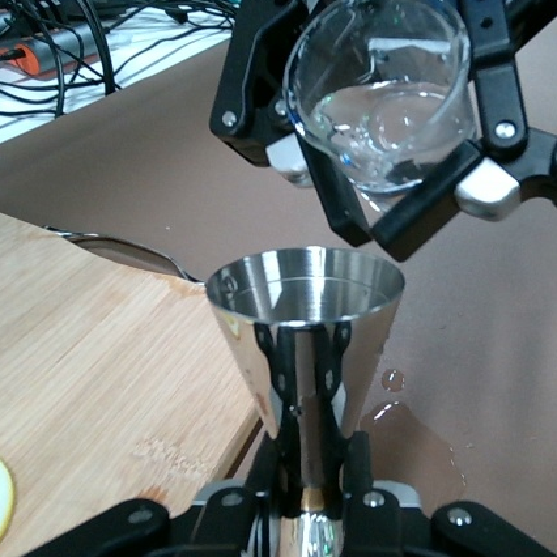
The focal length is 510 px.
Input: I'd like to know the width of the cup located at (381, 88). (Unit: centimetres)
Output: Best guess: 5.3 cm.
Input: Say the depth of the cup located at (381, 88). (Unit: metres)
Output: Approximately 0.152 m.
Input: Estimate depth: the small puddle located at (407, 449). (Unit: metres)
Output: Somewhere near 0.238 m.
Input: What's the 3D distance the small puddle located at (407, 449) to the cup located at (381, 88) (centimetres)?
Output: The distance is about 16.5 cm.
